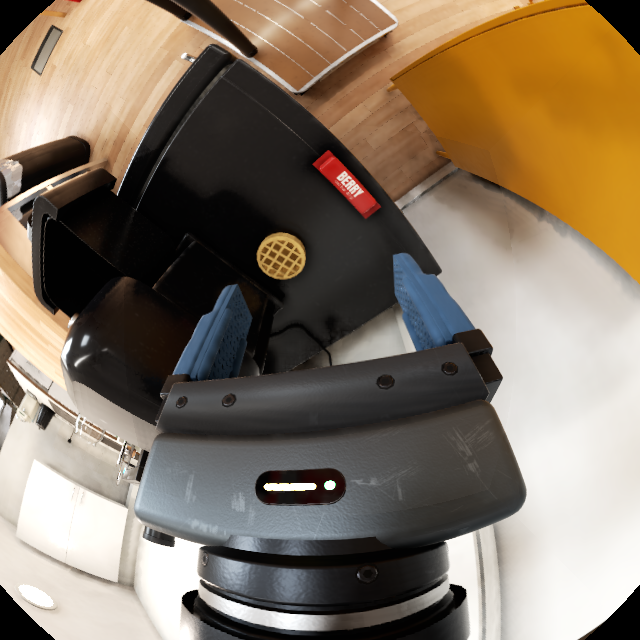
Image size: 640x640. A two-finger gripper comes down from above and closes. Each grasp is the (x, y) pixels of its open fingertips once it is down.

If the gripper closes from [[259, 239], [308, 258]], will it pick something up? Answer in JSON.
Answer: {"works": true}

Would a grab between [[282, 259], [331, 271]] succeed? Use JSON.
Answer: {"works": false, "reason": "finger_hits_object"}

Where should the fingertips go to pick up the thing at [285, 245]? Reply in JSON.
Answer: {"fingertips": [[257, 247], [306, 261]]}

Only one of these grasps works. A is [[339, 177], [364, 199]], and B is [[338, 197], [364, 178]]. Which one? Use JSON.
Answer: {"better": "B", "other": "too_narrow"}

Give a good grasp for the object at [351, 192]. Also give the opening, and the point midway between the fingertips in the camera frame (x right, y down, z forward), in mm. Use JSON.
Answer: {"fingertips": [[335, 195], [361, 173]], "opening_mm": 53, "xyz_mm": [43, -204, 338]}

